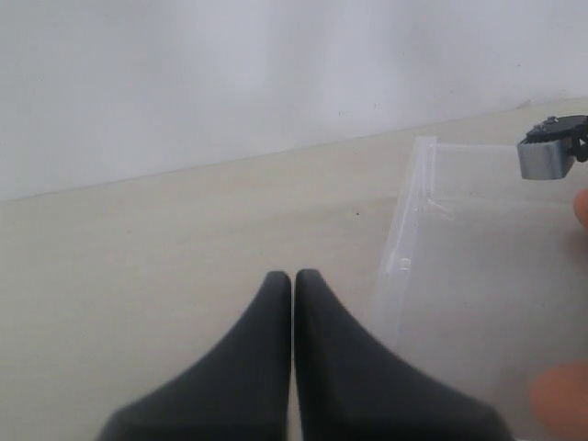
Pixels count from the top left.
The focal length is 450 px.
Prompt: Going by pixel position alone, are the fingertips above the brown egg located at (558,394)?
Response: yes

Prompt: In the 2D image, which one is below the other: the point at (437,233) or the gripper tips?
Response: the gripper tips

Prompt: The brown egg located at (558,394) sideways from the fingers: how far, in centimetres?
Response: right: 13.5 centimetres

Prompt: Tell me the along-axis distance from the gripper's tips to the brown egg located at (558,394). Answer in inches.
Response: 3.3 inches

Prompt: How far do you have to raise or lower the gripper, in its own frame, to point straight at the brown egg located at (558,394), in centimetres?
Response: down: 10.5 centimetres

